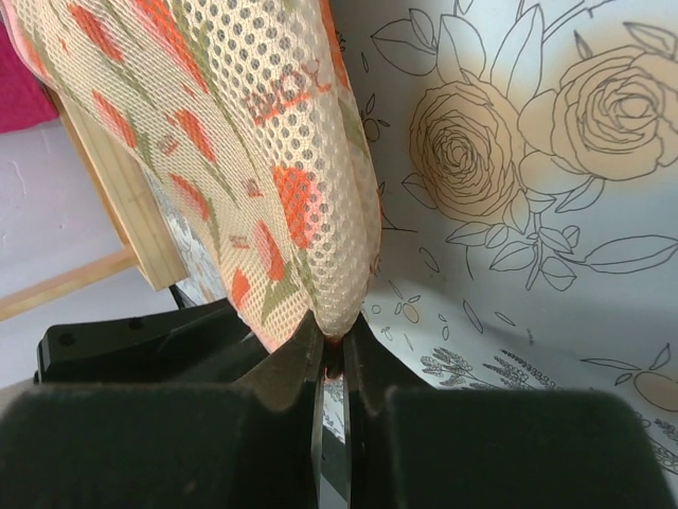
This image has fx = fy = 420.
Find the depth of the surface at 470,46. The surface at 470,46 sits about 3.9 inches away.
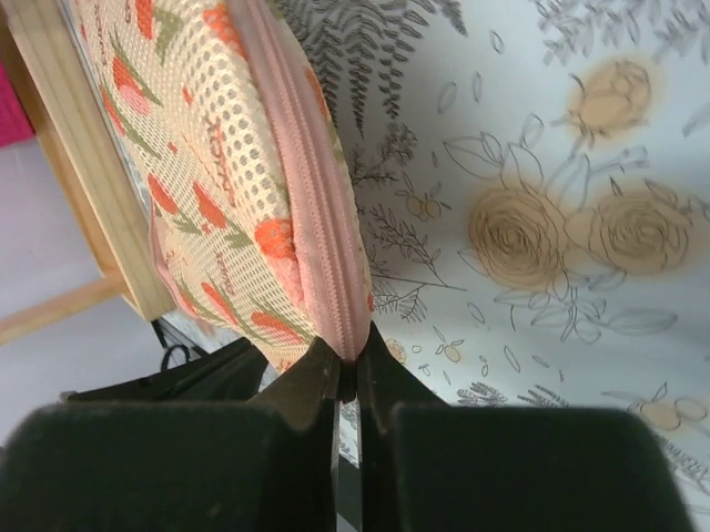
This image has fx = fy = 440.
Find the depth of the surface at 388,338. The surface at 388,338 sits about 9.9 inches away.
